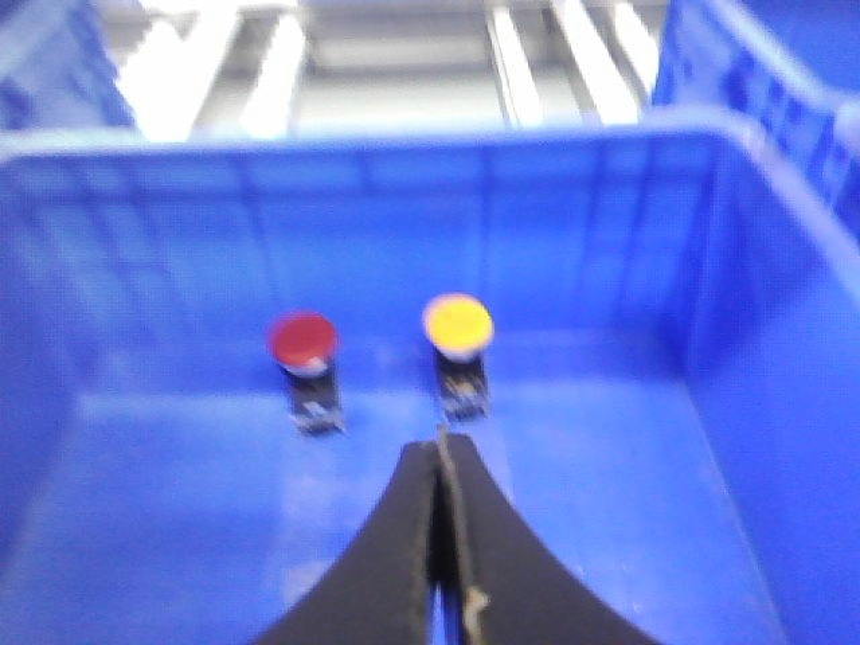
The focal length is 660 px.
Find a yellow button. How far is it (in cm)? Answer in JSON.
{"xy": [458, 323], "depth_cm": 38.0}
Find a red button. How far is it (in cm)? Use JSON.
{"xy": [303, 336], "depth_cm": 37.6}
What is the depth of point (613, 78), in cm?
82.1
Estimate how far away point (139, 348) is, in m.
0.47
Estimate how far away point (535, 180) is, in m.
0.38
